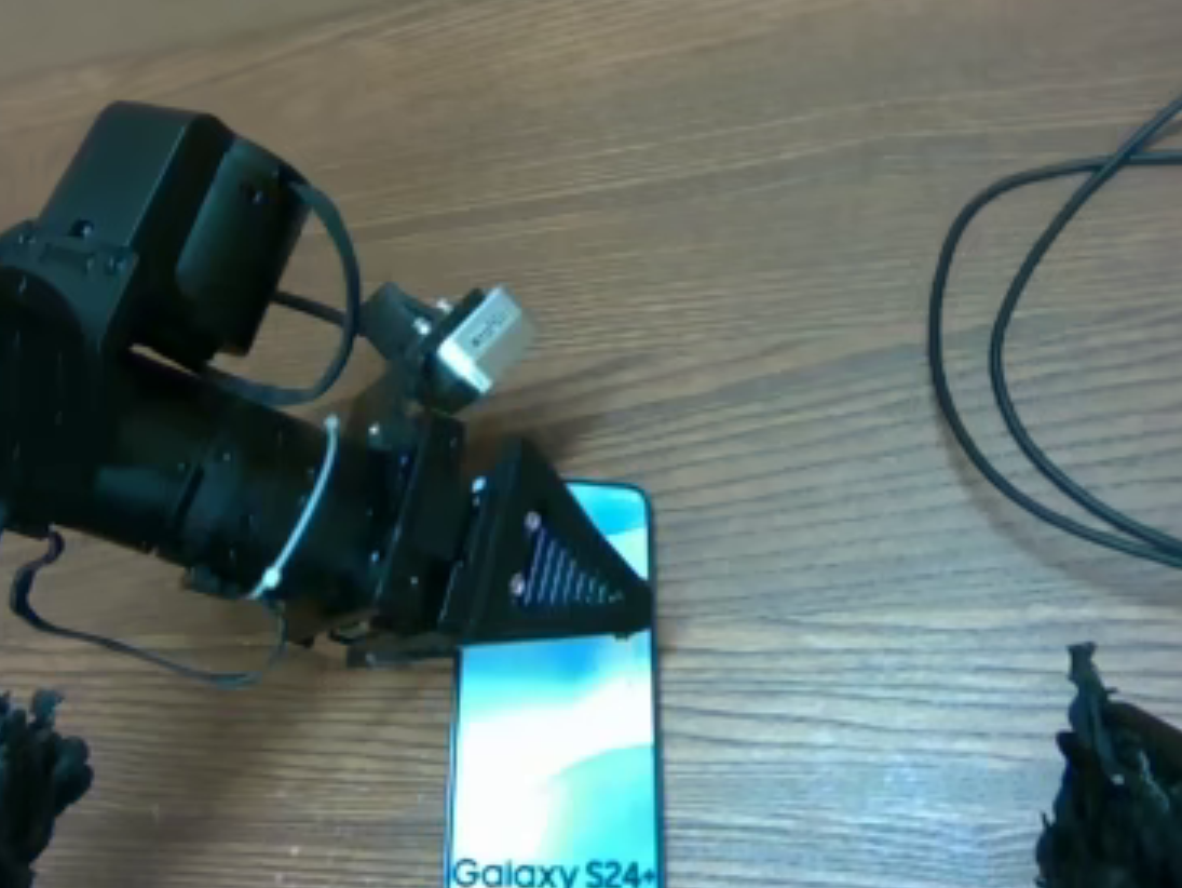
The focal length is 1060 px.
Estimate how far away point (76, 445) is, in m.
0.27
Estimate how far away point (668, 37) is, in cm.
55.8
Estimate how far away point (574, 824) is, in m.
0.38
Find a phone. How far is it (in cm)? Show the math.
Location: (555, 857)
Endpoints: (451, 776), (659, 776)
Size in the image = 659 - 451 = 208 px
Real size ≈ 7.8 cm
Distance from the camera = focal length * real size / size in the image = 1060 * 7.8 / 208 = 39.8 cm
